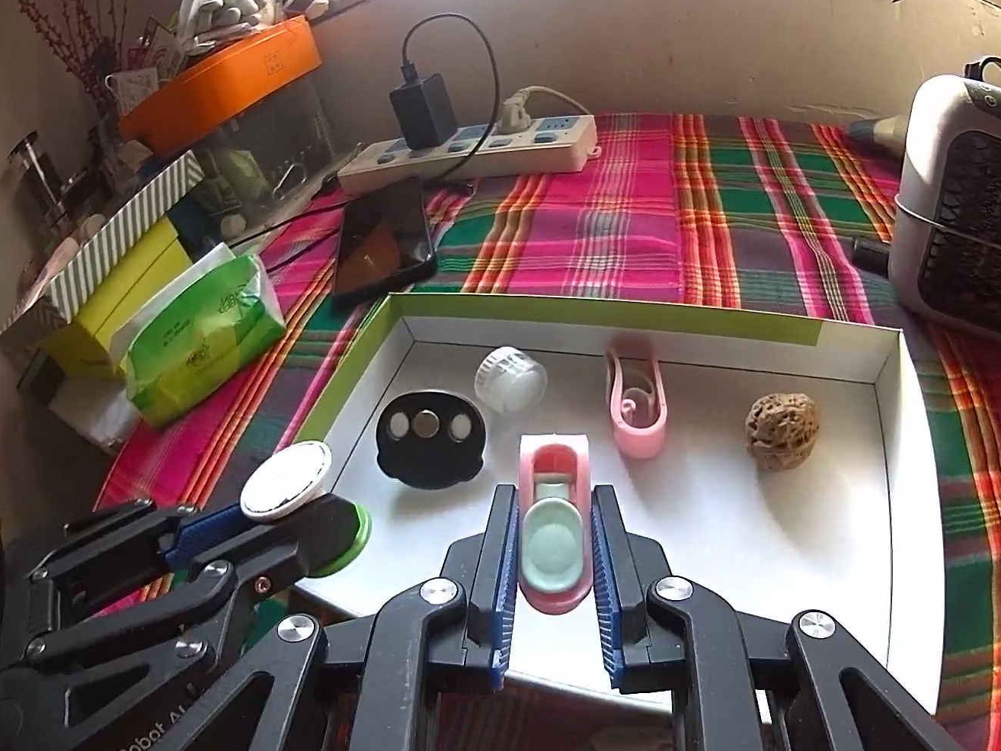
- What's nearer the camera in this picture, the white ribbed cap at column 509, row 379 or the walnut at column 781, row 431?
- The walnut.
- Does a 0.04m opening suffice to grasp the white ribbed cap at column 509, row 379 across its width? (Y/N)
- Y.
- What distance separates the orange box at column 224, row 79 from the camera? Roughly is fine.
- 0.31m.
